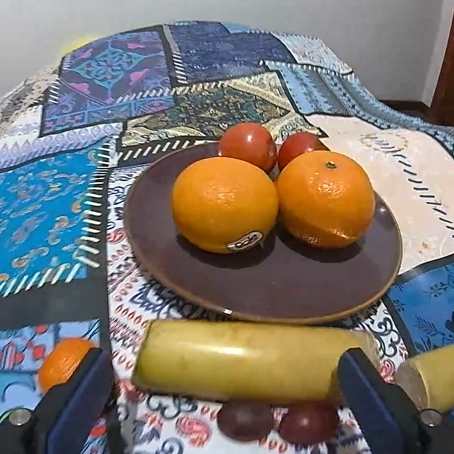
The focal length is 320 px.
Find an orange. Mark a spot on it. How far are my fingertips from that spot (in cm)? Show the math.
Where the fingertips would meet: pixel (226, 348), depth ≈ 13.1 cm
Orange: pixel (224, 201), depth ≈ 16.8 cm
Ahead = object depth - fingertip depth = 16.8 - 13.1 = 3.7 cm
Right of the fingertips ≈ -0.1 cm
Down from the fingertips ≈ -6.9 cm
Straight-line distance = sqrt(ahead^2 + right^2 + down^2) = sqrt(3.7^2 + (-0.1)^2 + (-6.9)^2) = 7.8 cm
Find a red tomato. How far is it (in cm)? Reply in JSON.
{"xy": [250, 143], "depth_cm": 22.9}
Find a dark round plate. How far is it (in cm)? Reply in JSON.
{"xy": [278, 280], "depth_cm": 18.8}
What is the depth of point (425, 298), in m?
0.185
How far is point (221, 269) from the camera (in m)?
0.190
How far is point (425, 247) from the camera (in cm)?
21.1
